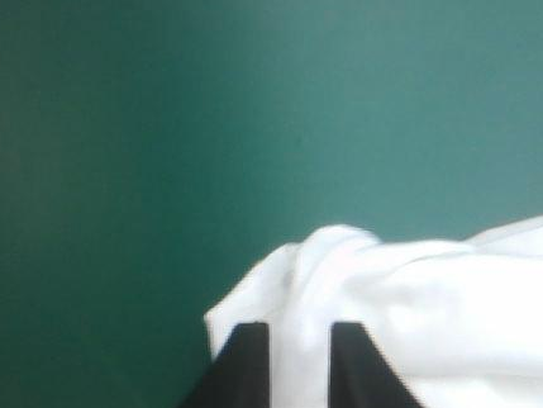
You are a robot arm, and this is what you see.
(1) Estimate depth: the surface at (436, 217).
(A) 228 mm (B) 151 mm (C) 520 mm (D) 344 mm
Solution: A
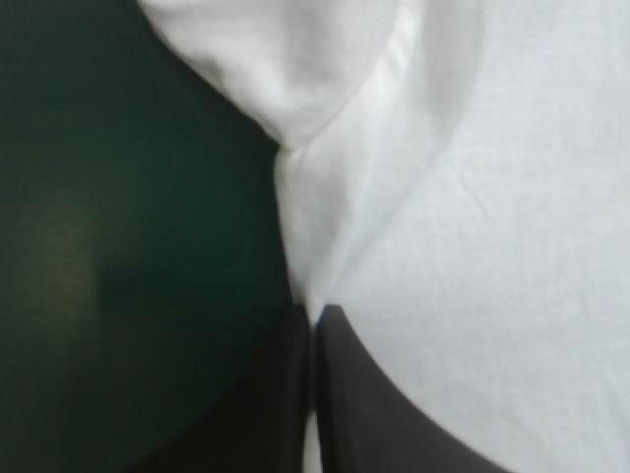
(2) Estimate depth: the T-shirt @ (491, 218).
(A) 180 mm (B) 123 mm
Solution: B
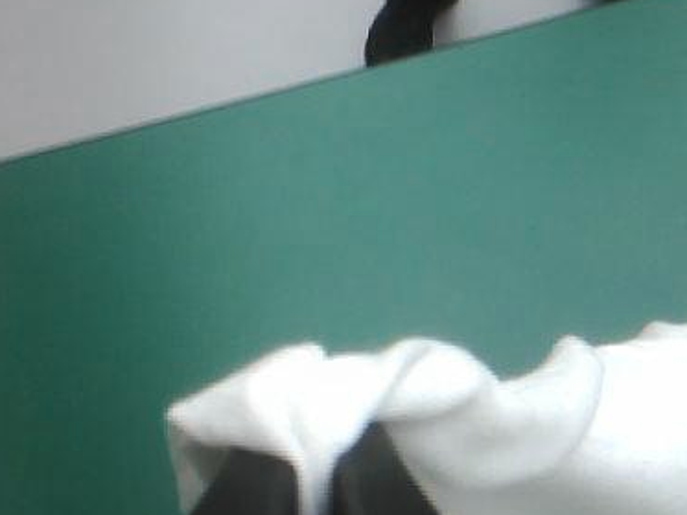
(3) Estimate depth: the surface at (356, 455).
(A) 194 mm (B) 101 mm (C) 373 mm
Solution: B
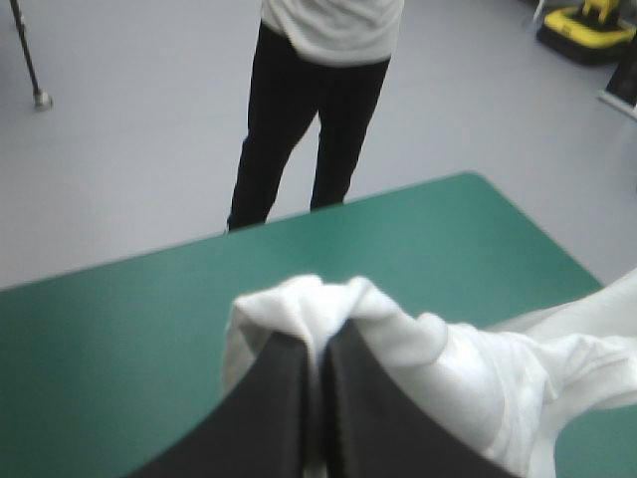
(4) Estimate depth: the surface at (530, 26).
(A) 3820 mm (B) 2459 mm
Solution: A
